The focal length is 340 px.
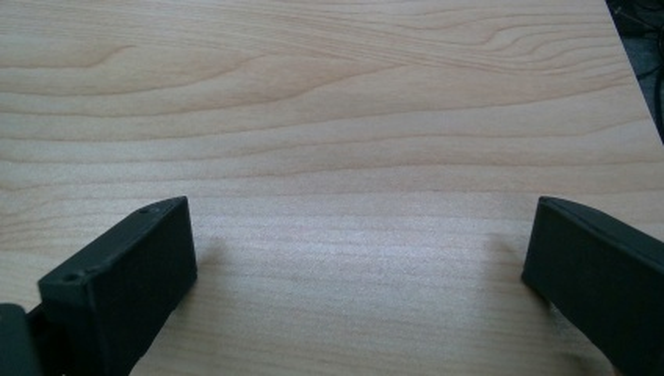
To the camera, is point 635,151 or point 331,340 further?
point 635,151

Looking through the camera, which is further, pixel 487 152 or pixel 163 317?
pixel 487 152

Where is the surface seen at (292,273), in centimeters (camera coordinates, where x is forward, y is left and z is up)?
(9.7, 1.1, -2.4)

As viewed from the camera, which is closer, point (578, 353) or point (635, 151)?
point (578, 353)

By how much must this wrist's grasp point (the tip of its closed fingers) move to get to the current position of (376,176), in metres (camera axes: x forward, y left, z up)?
(-0.002, -0.006, 0.010)

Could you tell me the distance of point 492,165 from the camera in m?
0.11

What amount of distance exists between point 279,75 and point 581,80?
11.5cm

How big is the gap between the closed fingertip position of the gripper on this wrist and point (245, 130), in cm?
4.7

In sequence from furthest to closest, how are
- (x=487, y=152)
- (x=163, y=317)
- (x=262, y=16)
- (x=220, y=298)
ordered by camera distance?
(x=262, y=16), (x=487, y=152), (x=220, y=298), (x=163, y=317)

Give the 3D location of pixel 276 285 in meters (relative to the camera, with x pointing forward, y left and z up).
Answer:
(0.095, 0.015, -0.027)

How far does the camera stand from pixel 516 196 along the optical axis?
107 mm

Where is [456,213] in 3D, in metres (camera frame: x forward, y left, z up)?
(0.105, -0.039, -0.008)

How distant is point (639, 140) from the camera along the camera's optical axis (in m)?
0.12

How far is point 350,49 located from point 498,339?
0.368ft

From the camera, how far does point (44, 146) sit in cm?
11.5

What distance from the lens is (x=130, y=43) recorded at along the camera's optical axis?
0.14 m

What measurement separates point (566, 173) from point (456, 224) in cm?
4.3

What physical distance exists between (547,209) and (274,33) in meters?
0.12

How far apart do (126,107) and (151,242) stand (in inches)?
3.11

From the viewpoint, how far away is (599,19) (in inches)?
5.69

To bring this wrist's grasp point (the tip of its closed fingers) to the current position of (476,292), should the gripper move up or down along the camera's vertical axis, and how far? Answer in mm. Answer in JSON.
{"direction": "down", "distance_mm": 23}

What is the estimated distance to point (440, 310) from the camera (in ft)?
0.30

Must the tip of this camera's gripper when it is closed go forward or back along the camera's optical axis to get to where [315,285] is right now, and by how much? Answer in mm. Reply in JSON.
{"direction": "back", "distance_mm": 17}

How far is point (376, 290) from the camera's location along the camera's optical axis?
9.5 cm

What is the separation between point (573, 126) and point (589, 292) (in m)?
0.07

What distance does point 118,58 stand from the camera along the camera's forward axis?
134 millimetres

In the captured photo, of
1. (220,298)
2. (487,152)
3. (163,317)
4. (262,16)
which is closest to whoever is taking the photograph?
(163,317)
